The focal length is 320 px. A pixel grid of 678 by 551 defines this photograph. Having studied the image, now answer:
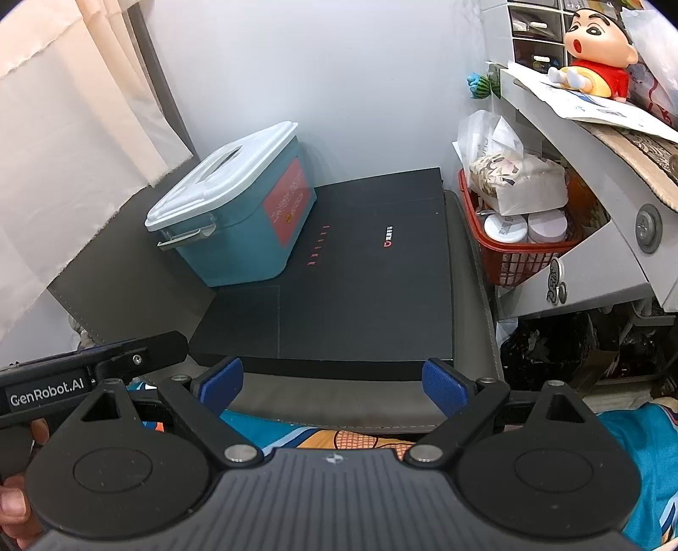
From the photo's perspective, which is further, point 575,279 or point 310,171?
point 310,171

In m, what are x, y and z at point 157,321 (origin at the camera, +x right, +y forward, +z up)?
(-0.260, 0.408, -0.049)

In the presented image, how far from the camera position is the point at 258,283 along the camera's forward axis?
1.499ft

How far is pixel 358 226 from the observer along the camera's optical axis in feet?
1.582

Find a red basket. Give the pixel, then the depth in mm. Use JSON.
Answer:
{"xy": [521, 250], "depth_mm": 290}

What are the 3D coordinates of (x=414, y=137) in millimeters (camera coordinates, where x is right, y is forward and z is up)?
(142, 512, 273)

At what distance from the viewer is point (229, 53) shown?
0.452m

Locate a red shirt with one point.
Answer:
[613,76]

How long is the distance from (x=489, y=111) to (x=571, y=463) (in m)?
0.523

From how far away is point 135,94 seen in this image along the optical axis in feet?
1.359

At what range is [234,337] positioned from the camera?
392 millimetres

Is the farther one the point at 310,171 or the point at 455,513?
the point at 310,171

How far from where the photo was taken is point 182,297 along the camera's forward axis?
46.3cm

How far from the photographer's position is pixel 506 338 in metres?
0.477

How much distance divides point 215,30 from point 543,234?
0.637 metres

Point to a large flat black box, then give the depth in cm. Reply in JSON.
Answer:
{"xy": [360, 288], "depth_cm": 38.4}

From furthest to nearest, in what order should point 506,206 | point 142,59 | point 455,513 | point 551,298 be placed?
point 142,59, point 506,206, point 551,298, point 455,513

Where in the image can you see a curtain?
(63, 106)

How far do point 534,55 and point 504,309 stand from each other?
1.167 feet

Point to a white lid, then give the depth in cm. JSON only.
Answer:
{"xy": [242, 168], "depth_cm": 35.9}

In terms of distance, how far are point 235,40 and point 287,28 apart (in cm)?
10.6

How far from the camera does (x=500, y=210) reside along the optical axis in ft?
0.960
